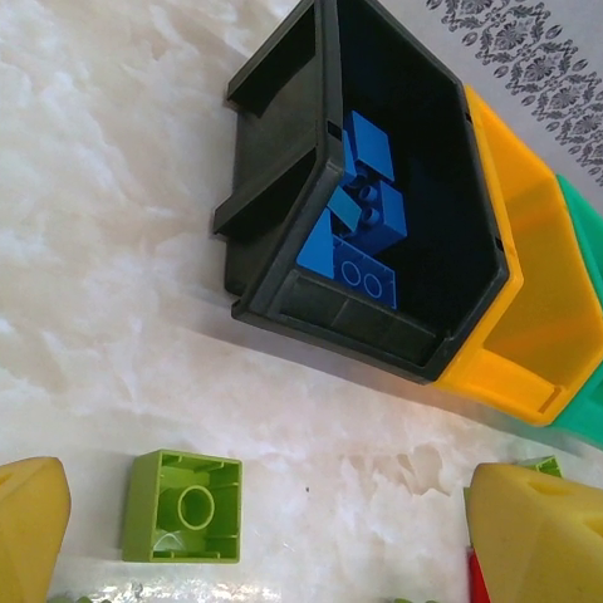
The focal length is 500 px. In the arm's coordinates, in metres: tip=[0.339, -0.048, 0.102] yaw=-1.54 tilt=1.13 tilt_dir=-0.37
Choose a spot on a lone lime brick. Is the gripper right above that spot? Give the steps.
Lone lime brick: at (185, 506)
Going straight down, the gripper lands at: (86, 524)
Error right in the picture ≈ 0.026 m
Error up in the picture ≈ 0.007 m
Picture right, in the arm's axes = (cos(yaw), sin(yaw)) = (cos(-1.54), sin(-1.54)) = (0.031, -1.000)
Picture up, in the arm's axes = (-sin(yaw), cos(yaw)) = (1.000, 0.031)
Move = error right · picture right + error up · picture up = 0.026 · (0.031, -1.000) + 0.007 · (1.000, 0.031) = (0.008, -0.026) m
Goal = tip + move = (0.339, -0.048) + (0.008, -0.026) = (0.347, -0.074) m
Length of the move = √(0.008² + (-0.026)²) = 0.027 m
Lined up (within 0.02 m)? 0.027 ≥ 0.02, so no
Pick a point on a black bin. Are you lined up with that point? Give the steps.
Black bin: at (285, 201)
Going straight down, the gripper lands at: (86, 524)
Error right in the picture ≈ 0.036 m
Error up in the picture ≈ 0.116 m
Picture right, in the arm's axes = (cos(yaw), sin(yaw)) = (cos(-1.54), sin(-1.54)) = (0.031, -1.000)
Picture up, in the arm's axes = (-sin(yaw), cos(yaw)) = (1.000, 0.031)
Move = error right · picture right + error up · picture up = 0.036 · (0.031, -1.000) + 0.116 · (1.000, 0.031) = (0.117, -0.032) m
Goal = tip + move = (0.339, -0.048) + (0.117, -0.032) = (0.456, -0.080) m
Length of the move = √(0.117² + (-0.032)²) = 0.121 m
Lined up (within 0.02 m)? 0.121 ≥ 0.02, so no
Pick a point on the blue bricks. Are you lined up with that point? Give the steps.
Blue bricks: at (361, 220)
Going straight down, the gripper lands at: (86, 524)
Error right in the picture ≈ 0.110 m
Error up in the picture ≈ 0.160 m
Picture right, in the arm's axes = (cos(yaw), sin(yaw)) = (cos(-1.54), sin(-1.54)) = (0.031, -1.000)
Picture up, in the arm's axes = (-sin(yaw), cos(yaw)) = (1.000, 0.031)
Move = error right · picture right + error up · picture up = 0.110 · (0.031, -1.000) + 0.160 · (1.000, 0.031) = (0.163, -0.105) m
Goal = tip + move = (0.339, -0.048) + (0.163, -0.105) = (0.502, -0.153) m
Length of the move = √(0.163² + (-0.105)²) = 0.194 m
Lined up (within 0.02 m)? 0.194 ≥ 0.02, so no
